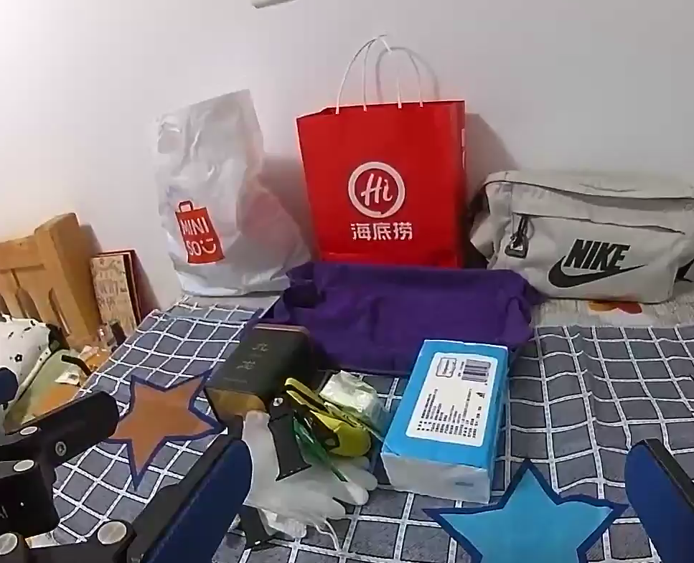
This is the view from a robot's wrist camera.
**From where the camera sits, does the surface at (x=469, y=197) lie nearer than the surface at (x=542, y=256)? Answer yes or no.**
No.

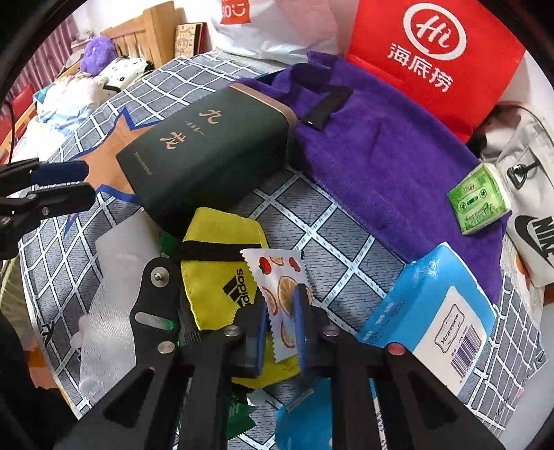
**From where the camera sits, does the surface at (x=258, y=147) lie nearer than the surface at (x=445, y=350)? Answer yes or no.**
No.

